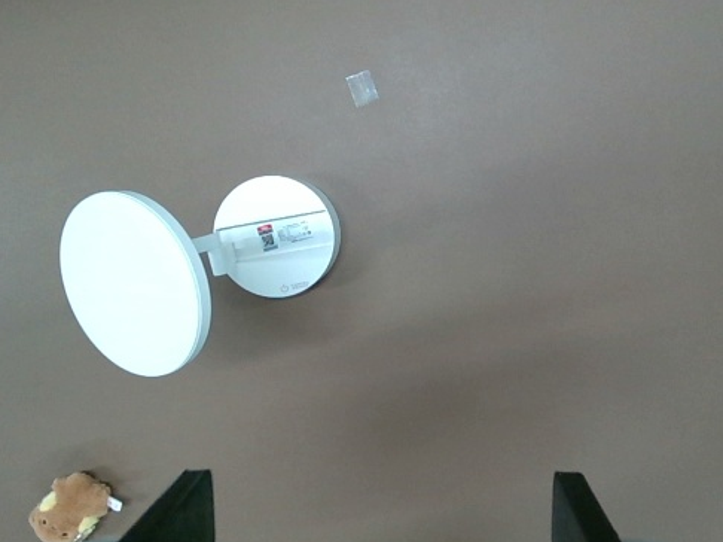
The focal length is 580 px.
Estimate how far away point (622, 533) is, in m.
0.62
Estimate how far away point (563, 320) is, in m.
0.59
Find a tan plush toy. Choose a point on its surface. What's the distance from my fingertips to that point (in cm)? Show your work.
Where the fingertips would meet: pixel (385, 485), depth: about 16.4 cm
Tan plush toy: pixel (67, 514), depth: about 59.9 cm
Forward = object depth - fingertip depth = 59.9 - 16.4 = 43.5 cm
Right of the fingertips: about -36.1 cm
Down from the fingertips: about 19.7 cm
Straight-line distance = sqrt(forward^2 + right^2 + down^2) = sqrt(43.5^2 + (-36.1)^2 + 19.7^2) = 59.9 cm
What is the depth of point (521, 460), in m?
0.61
